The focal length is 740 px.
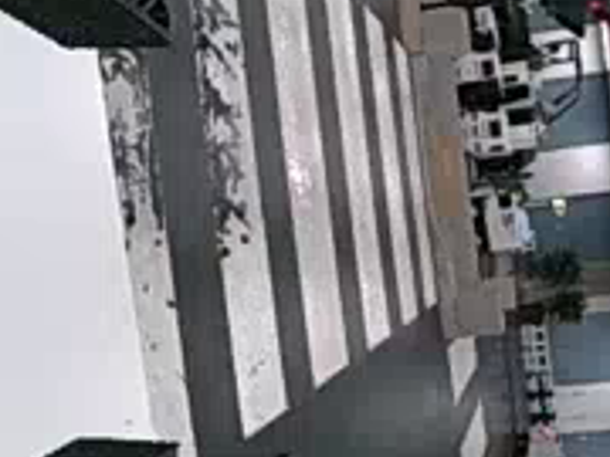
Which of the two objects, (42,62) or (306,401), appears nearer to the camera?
(42,62)

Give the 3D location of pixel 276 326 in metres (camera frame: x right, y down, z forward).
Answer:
(-0.099, 0.385, 2.949)

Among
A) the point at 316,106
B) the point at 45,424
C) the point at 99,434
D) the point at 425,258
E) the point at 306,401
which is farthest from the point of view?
the point at 425,258

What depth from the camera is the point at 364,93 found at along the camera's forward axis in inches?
185.82

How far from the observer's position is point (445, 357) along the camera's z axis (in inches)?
251.26

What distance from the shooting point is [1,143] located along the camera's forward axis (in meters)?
0.554

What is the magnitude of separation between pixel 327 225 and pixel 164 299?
158.1 centimetres

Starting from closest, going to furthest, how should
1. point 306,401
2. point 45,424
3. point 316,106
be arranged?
point 45,424
point 306,401
point 316,106

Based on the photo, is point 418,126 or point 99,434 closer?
point 99,434

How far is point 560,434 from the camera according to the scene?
13.246 meters

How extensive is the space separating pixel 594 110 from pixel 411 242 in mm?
9109

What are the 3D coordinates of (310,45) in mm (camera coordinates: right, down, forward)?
(41, -918, 3770)

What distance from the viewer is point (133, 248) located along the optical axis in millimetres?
2097

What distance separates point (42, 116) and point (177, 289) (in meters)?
1.717

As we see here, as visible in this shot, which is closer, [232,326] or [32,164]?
[32,164]

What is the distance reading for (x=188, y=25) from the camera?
8.418 feet

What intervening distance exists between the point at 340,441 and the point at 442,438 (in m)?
2.608

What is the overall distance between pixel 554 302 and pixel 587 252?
116.4 centimetres

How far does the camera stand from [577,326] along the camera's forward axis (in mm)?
13320

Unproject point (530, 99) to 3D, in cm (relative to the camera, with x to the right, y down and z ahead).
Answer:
(300.5, -173.0, 950.1)

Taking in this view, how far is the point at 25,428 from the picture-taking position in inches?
21.19

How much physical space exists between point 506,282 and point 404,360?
3756 mm

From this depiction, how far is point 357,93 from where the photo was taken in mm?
4597
